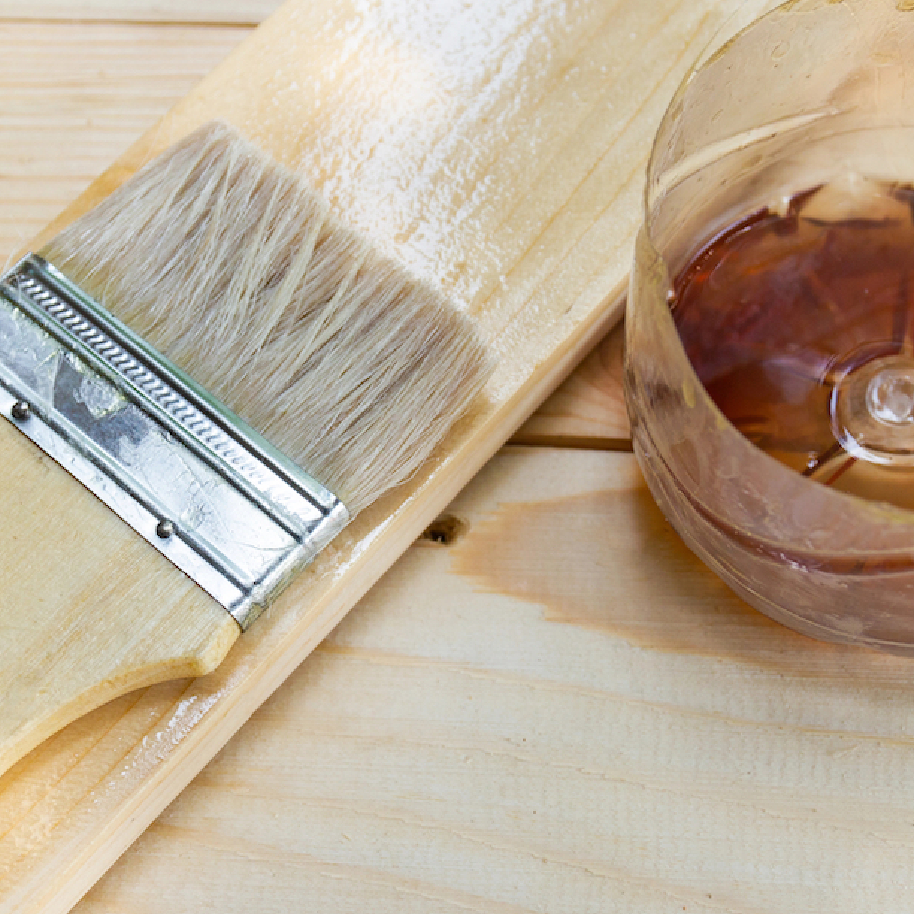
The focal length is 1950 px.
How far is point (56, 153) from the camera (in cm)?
40.1
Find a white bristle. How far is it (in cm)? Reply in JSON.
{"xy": [280, 309], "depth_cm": 34.6}
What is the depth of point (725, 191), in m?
0.365
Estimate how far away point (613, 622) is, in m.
0.363
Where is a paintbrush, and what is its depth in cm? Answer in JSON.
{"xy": [53, 533], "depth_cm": 33.1}
